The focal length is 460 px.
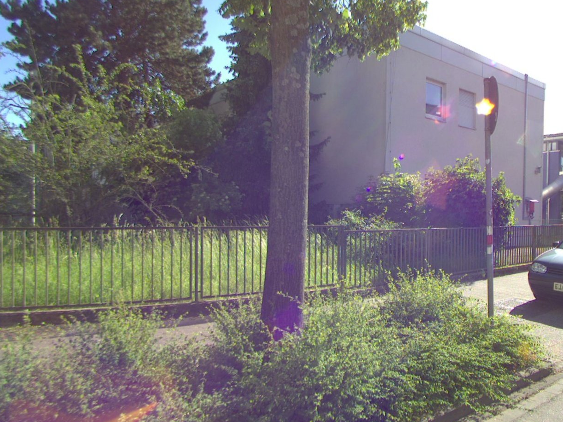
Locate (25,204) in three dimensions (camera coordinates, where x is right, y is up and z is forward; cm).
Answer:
(-481, 11, 925)

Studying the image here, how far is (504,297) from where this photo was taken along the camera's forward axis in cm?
795

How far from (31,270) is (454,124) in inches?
628

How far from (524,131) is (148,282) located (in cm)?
2054

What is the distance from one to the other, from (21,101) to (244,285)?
17.2ft

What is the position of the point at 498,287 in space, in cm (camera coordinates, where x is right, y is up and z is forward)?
(442, -151, 888)

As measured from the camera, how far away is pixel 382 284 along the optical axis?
8.67m

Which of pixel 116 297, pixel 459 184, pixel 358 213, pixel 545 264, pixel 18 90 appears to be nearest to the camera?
pixel 116 297

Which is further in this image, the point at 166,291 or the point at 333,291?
the point at 333,291

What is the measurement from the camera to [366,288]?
820 cm

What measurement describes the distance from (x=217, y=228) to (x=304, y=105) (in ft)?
46.5

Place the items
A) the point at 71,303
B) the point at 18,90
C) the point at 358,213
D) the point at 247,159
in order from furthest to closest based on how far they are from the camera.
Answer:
1. the point at 247,159
2. the point at 358,213
3. the point at 18,90
4. the point at 71,303

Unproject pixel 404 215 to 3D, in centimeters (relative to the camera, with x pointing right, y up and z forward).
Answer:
(362, -13, 1314)

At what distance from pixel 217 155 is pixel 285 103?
13018 mm

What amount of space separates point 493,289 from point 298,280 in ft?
13.5

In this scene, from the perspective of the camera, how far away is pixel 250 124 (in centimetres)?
1462

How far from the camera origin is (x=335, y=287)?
25.5 feet

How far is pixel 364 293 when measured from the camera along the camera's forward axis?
8.12 metres

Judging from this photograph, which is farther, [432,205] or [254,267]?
[432,205]

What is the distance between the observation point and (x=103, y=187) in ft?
32.8

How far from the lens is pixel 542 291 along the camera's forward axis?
7.45 m

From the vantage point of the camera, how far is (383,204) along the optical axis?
41.6 ft

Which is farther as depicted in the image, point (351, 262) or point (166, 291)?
point (351, 262)
